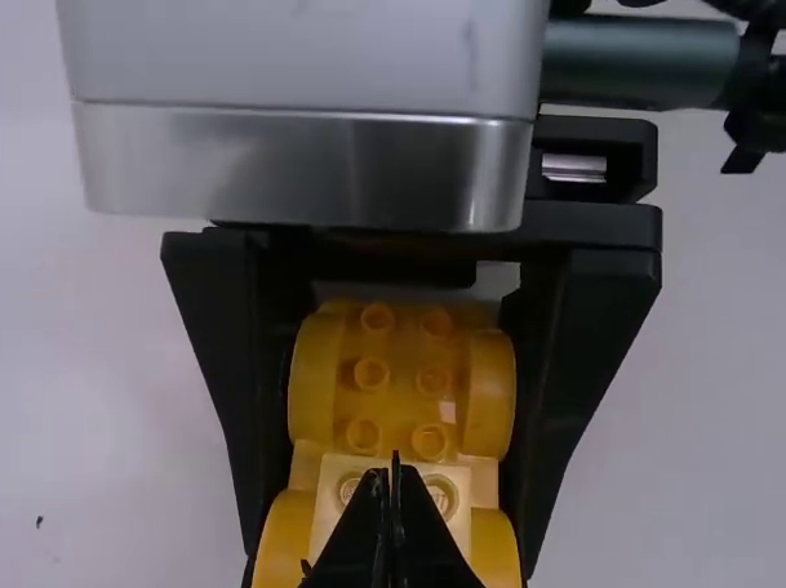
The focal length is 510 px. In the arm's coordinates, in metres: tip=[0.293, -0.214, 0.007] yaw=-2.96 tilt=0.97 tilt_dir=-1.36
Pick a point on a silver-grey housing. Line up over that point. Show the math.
Silver-grey housing: at (310, 166)
Where the gripper would land: (394, 527)
Gap right in the picture: about -0.004 m
Gap up in the picture: about 0.021 m
Picture right, in the arm's axes = (cos(yaw), sin(yaw)) = (cos(-2.96), sin(-2.96)) = (-0.984, -0.181)
Picture up, in the arm's axes = (-sin(yaw), cos(yaw)) = (0.181, -0.984)
Move = gap right * picture right + gap up * picture up = -0.004 * (-0.984, -0.181) + 0.021 * (0.181, -0.984) = (0.008, -0.020) m
Goal = tip + move = (0.293, -0.214) + (0.008, -0.020) = (0.301, -0.234) m
Length of the move = sqrt(0.008^2 + (-0.020)^2) = 0.022 m
Lined up before the move (within 0.02 m)? 0.022 >= 0.02, so no
